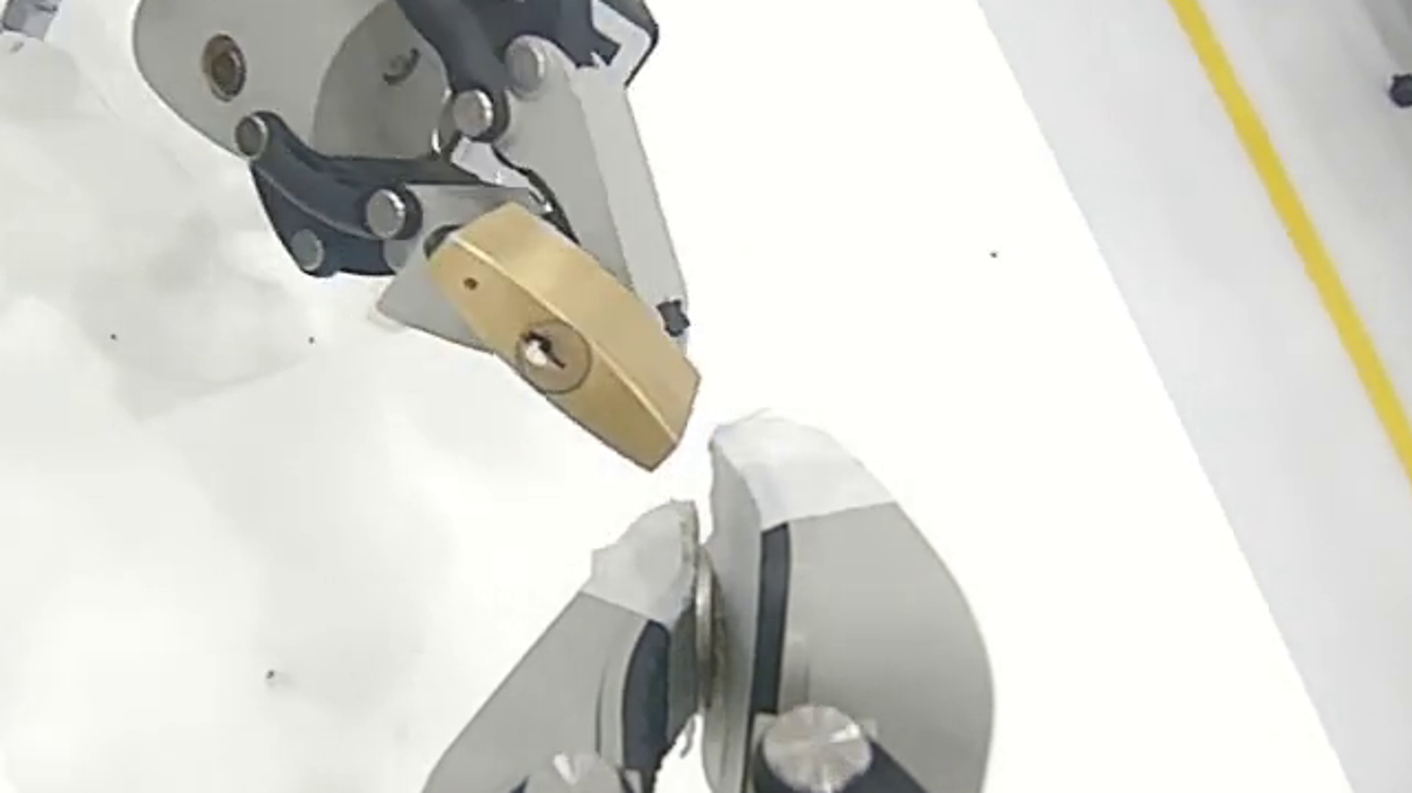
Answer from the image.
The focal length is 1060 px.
Question: The brass lock width, in mm? Tell me briefly.
Answer: About 22 mm.

Question: How far does the brass lock extend at its longest, in mm? Tell me briefly.
Answer: I'd guess 46 mm.

Question: For this image, determine the depth of the brass lock. Report lengths in mm. Tell me briefly.
Answer: Maybe 155 mm.

